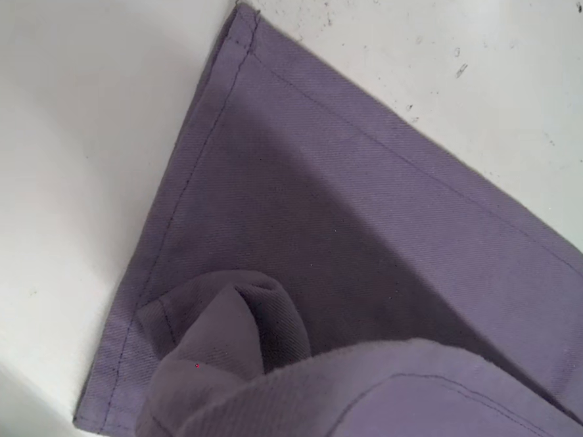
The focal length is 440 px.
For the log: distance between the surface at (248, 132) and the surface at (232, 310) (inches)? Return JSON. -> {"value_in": 3.6}
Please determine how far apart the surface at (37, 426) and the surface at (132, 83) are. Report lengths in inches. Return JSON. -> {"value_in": 6.6}
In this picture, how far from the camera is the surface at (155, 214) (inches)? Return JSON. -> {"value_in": 8.6}
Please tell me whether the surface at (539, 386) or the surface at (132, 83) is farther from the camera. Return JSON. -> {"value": "surface at (539, 386)"}
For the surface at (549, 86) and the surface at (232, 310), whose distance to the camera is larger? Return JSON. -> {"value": "surface at (549, 86)"}
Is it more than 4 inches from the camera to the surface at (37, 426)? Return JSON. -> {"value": true}
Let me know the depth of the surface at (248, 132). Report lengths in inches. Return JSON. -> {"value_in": 9.6}
